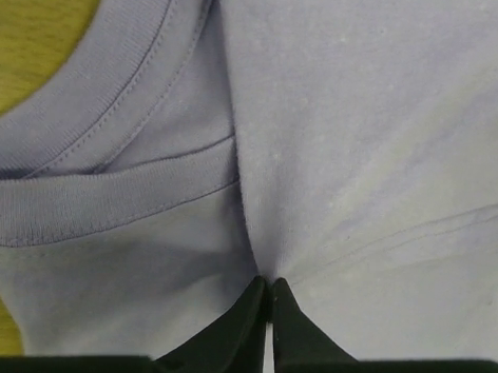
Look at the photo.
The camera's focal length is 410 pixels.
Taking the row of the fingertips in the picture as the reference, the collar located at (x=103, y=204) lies above it.
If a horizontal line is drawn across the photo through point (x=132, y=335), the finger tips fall above it.
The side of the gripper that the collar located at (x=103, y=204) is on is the left.
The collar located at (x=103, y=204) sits 0.128 meters from the camera.
